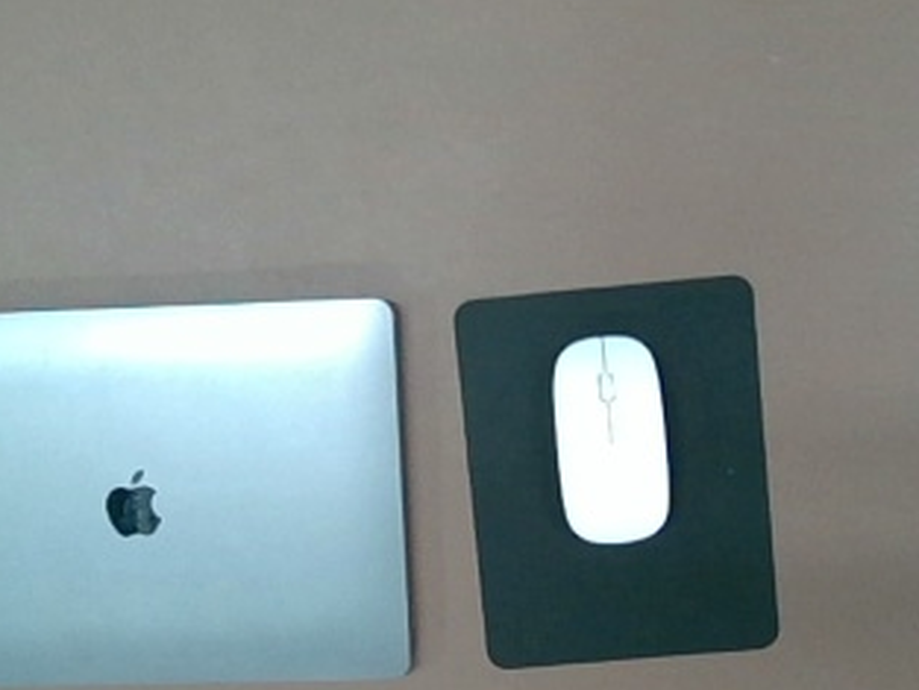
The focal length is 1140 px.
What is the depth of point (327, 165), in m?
0.62
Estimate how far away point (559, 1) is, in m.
0.61
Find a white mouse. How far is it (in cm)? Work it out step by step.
Pixel: (612, 415)
Edges: (602, 335), (619, 543)
Apparent size = √((619 - 602)² + (543 - 335)²) = 209 px
Physical size ≈ 11.3 cm
Distance from the camera = focal length · physical size / apparent size = 1140 · 11.3 / 209 = 61.6 cm
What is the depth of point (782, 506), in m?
0.63
